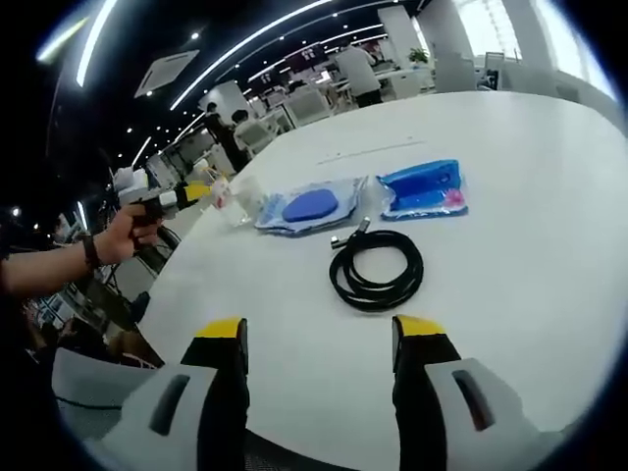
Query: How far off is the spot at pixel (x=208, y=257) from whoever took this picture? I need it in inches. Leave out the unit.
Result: 16.6
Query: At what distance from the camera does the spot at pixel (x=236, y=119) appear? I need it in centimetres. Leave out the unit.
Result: 243.8
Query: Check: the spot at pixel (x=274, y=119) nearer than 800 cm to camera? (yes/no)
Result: yes
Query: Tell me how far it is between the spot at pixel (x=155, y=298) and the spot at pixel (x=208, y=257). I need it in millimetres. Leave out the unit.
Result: 221
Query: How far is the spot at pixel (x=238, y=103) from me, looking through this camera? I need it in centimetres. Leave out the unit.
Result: 437.5
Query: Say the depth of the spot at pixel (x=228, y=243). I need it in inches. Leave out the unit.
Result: 16.7
